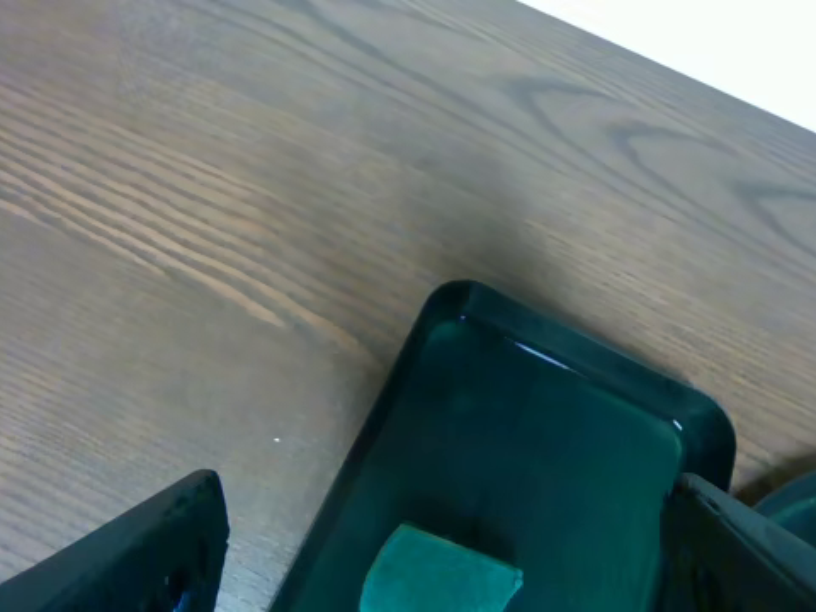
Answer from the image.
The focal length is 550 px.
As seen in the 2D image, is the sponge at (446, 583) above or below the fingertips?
below

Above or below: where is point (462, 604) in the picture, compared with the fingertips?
below

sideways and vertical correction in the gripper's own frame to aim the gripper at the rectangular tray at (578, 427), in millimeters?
78 millimeters right / 134 millimeters down

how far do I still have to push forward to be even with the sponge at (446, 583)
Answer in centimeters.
roughly 10 centimeters

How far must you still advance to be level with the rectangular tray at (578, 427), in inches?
roughly 7 inches

